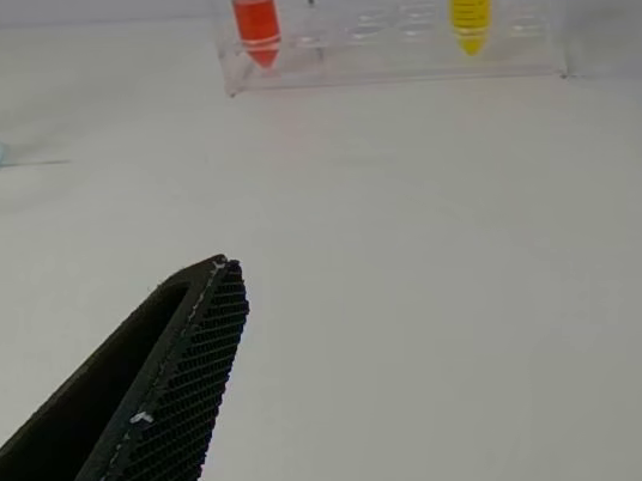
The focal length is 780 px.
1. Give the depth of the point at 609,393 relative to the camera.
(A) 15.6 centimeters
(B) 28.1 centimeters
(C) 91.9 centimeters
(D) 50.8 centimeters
(B) 28.1 centimeters
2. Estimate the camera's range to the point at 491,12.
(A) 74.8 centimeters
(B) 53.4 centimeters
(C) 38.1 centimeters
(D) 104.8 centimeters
(B) 53.4 centimeters
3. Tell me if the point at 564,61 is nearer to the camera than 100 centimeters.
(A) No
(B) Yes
(B) Yes
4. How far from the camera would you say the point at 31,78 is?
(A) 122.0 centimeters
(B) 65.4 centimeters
(B) 65.4 centimeters
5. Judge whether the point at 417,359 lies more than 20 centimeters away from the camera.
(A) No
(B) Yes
(B) Yes
